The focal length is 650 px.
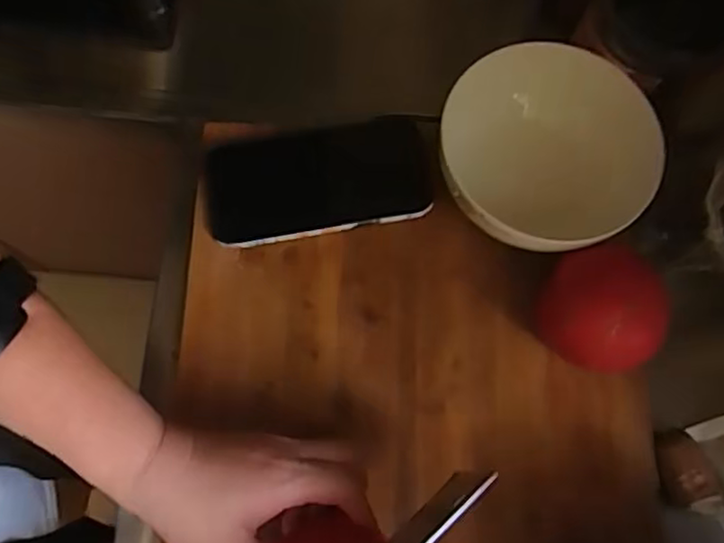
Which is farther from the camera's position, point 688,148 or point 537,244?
point 688,148

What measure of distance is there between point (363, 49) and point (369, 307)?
30.3 centimetres

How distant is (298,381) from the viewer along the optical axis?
0.461m

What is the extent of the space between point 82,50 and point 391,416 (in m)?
0.396

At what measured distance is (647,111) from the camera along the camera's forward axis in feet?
1.487

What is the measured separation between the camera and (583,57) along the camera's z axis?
0.452 metres

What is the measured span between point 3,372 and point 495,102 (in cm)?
36.0

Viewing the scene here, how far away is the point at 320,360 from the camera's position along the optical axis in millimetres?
465

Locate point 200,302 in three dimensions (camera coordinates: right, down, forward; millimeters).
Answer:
(-117, 22, 471)

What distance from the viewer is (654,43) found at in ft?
1.437

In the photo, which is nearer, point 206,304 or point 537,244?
point 537,244

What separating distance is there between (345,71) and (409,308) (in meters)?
0.290

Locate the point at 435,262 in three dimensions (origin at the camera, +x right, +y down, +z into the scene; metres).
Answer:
(0.054, -0.007, 0.481)

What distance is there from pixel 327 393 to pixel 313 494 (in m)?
0.106

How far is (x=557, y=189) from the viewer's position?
0.491m

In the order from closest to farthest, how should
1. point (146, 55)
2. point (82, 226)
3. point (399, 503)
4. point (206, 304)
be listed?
point (399, 503) < point (206, 304) < point (146, 55) < point (82, 226)

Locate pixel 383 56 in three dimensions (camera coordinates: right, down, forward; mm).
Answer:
(21, -213, 643)

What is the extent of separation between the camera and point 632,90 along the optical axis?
0.452 m

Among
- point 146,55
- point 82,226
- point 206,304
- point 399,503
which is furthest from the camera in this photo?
point 82,226

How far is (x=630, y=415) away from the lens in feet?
1.522

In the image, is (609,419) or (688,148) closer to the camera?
(609,419)

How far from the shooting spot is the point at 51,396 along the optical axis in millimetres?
318

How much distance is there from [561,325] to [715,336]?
20.2 cm
